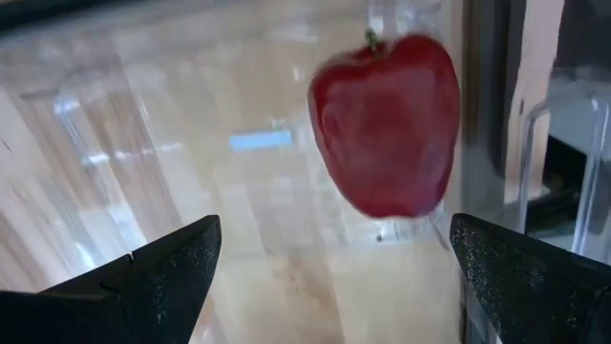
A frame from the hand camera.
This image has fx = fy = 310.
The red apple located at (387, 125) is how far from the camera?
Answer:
~12.5 cm
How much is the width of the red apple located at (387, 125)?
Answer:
~6.0 cm
